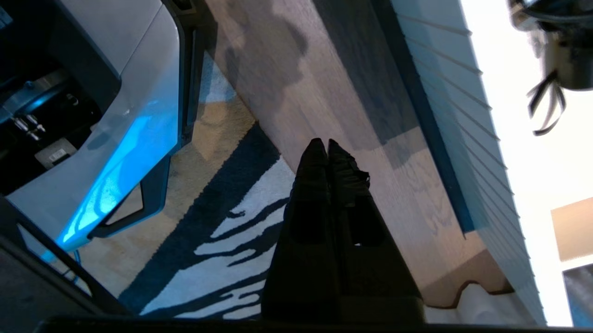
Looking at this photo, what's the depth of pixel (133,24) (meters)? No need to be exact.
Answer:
It's 0.31 meters away.
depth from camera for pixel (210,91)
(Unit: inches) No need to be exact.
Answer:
23 inches or so.
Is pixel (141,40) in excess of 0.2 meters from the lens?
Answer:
yes
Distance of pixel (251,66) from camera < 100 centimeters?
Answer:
yes
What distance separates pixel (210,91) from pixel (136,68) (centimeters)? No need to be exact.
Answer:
I get 25 centimeters.
